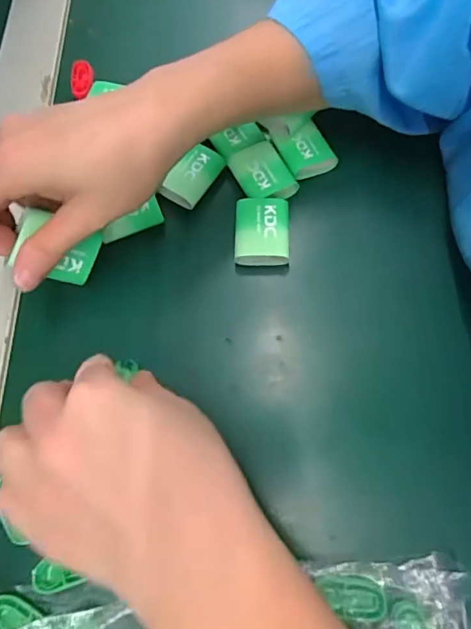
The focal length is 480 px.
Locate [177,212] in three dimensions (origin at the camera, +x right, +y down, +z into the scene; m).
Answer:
(-0.038, -0.074, 0.317)

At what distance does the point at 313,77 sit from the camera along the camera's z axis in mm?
253

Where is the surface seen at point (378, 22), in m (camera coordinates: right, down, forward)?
(0.082, -0.168, 0.241)

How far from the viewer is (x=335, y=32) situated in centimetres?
24.2

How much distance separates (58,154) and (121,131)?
30 mm

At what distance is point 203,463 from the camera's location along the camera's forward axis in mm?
203

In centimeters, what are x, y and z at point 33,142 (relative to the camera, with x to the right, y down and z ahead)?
(-9.0, -8.1, 20.9)

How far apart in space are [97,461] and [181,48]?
1.216ft

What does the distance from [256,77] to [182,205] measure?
0.105 metres

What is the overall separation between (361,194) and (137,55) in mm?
250

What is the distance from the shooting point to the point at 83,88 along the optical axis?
35.2 cm

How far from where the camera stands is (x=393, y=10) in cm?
23.3

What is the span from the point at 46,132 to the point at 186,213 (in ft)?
0.399

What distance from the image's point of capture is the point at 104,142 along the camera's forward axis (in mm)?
217

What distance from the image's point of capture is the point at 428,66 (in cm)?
24.1

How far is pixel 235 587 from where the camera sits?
183 mm

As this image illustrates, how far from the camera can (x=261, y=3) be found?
398mm
